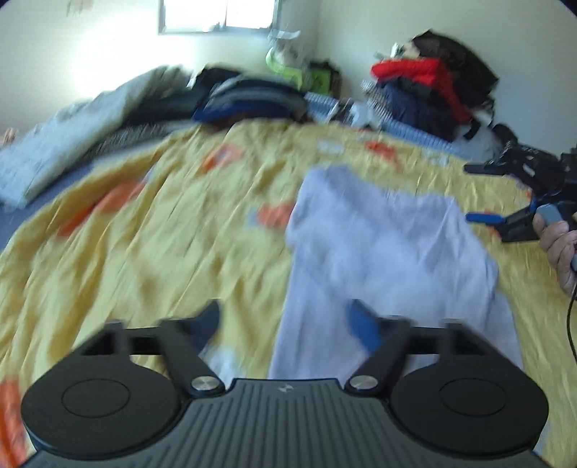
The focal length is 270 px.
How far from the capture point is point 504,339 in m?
0.23

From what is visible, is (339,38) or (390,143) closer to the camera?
(390,143)

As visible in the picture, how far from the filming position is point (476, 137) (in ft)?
4.46

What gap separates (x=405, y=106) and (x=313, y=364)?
157.1 cm

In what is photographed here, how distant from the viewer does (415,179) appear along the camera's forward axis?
504 millimetres

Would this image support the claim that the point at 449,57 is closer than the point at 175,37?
Yes

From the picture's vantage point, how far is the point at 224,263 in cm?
28.7

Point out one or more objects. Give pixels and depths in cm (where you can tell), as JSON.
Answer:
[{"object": "pale grey blanket", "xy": [72, 143], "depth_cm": 52.8}, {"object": "pale lilac garment", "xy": [378, 244], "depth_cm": 33.5}, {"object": "cable", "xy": [568, 324]}, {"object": "yellow flowered quilt", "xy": [144, 252], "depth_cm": 28.7}]

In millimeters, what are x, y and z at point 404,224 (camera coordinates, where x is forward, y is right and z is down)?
(371, 177, -23)

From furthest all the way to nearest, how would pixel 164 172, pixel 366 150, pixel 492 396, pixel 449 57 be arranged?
pixel 449 57
pixel 366 150
pixel 164 172
pixel 492 396

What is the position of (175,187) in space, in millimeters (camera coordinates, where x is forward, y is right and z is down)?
(403, -174, -84)

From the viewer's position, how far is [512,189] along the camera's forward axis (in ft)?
1.93

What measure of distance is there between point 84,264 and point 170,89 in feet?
2.73

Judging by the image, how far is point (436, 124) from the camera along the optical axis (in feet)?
4.30

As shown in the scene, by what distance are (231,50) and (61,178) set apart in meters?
1.88

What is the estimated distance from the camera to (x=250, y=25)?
5.725 feet

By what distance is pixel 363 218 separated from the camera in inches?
14.65

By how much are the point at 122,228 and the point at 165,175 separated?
0.15m
